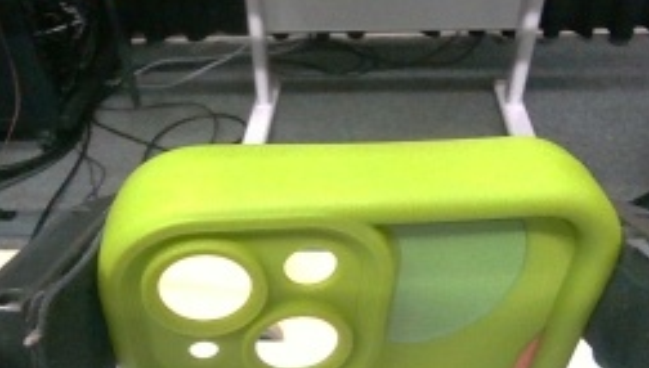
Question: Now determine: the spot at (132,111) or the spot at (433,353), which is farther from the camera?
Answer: the spot at (132,111)

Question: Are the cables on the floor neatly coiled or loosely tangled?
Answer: Loosely tangled

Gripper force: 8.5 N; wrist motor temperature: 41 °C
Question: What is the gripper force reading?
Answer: 8.5 N

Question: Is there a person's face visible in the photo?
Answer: No, there is no face visible in the photo.

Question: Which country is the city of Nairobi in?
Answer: Nairobi is in Kenya.

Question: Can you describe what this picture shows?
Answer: A lime-green phone case with camera cutouts is seen close up, with a pale metal stand and tangled dark cables on a grey floor behind it.

